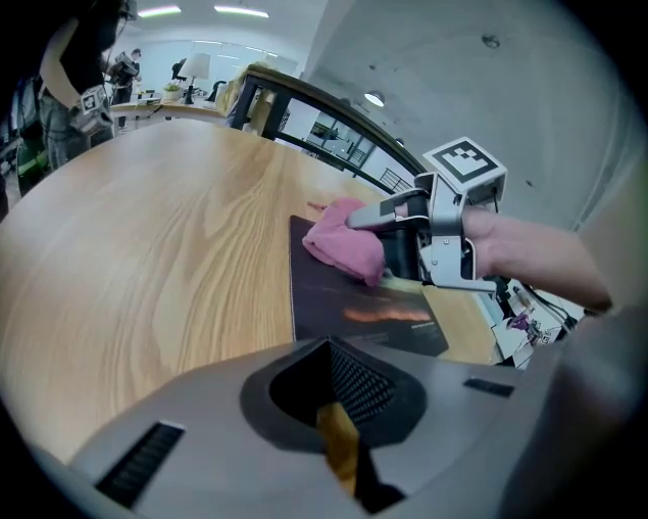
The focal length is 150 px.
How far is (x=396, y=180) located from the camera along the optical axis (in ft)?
19.301

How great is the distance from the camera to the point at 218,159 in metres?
0.206

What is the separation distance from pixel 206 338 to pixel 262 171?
279mm

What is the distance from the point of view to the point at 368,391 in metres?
0.063

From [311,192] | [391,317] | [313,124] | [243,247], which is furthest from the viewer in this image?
[313,124]

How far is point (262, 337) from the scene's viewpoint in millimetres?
90

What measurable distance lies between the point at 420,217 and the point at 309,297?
5.27 inches

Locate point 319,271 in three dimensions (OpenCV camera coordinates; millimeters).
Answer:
(-4, 12, 156)

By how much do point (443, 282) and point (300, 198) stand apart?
0.228 metres

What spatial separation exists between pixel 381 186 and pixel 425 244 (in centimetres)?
85.1

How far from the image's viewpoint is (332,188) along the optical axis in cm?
36.7

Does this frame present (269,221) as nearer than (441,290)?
Yes

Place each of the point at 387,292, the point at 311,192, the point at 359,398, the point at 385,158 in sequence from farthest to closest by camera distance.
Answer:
1. the point at 385,158
2. the point at 311,192
3. the point at 387,292
4. the point at 359,398

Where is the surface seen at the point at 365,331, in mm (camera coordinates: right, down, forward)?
(39, 67, 132)

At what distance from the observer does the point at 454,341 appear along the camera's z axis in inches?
7.53

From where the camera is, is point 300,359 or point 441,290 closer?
point 300,359

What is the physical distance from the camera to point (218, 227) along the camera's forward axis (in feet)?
0.422

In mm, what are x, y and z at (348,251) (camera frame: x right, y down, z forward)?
(27, -8, 165)

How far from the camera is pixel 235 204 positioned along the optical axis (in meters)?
0.159

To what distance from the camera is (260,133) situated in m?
0.538

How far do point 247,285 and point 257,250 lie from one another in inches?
1.51

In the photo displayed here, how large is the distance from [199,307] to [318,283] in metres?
0.099

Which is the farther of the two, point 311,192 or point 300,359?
point 311,192
